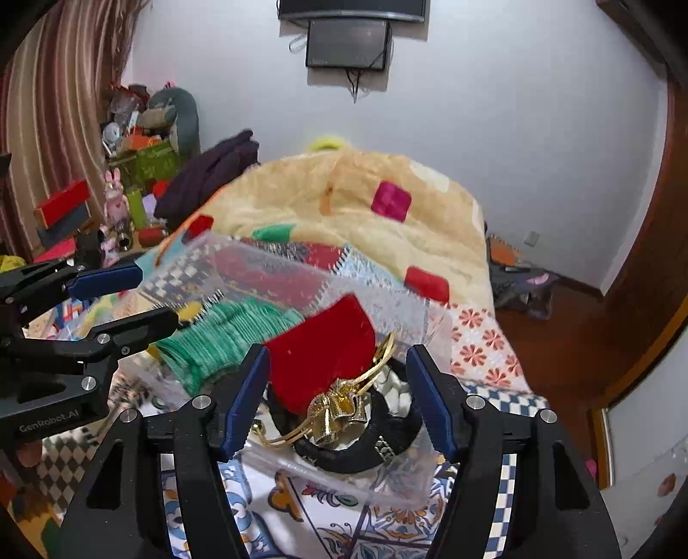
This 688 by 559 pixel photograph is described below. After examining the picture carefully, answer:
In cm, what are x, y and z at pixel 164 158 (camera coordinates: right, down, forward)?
(-104.0, -76.7, 123.2)

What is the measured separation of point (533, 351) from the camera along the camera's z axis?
37.87 inches

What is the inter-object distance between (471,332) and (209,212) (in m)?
0.629

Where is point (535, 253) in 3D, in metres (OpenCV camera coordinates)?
(1.268, -0.205, 1.335)

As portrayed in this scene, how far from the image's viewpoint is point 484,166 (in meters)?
1.145

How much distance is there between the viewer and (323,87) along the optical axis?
1103 mm

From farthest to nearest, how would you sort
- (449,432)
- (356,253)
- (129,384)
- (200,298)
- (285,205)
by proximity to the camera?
1. (285,205)
2. (356,253)
3. (200,298)
4. (129,384)
5. (449,432)

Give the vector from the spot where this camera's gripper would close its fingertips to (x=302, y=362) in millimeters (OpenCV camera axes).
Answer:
(-22, 11, 29)

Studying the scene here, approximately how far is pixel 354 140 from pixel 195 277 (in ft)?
4.224

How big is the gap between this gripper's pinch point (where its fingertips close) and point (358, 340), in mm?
25

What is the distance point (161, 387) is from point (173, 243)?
1.769ft

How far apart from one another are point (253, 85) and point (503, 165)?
57.21 inches

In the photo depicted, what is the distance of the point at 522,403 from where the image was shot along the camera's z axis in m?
0.221

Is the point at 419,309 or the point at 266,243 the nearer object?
the point at 419,309

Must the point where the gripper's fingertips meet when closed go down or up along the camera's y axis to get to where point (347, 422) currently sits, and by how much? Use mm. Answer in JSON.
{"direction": "down", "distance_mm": 32}

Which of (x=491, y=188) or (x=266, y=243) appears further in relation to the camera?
(x=491, y=188)

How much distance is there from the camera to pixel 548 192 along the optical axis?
42.89 inches

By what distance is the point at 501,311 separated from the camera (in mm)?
1152

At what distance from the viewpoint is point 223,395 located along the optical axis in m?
0.078

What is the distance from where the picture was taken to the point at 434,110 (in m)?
1.046

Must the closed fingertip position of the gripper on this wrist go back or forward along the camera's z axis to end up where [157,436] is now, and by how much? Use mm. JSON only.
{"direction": "back", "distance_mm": 73}

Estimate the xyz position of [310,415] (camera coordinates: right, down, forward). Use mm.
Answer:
(-14, 70, 131)

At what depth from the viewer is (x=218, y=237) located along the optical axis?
256 mm

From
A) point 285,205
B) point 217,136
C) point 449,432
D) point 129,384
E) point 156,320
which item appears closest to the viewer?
point 449,432

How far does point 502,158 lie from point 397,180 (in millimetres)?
977

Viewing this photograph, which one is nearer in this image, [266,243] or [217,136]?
[266,243]

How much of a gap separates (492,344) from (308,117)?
138.4cm
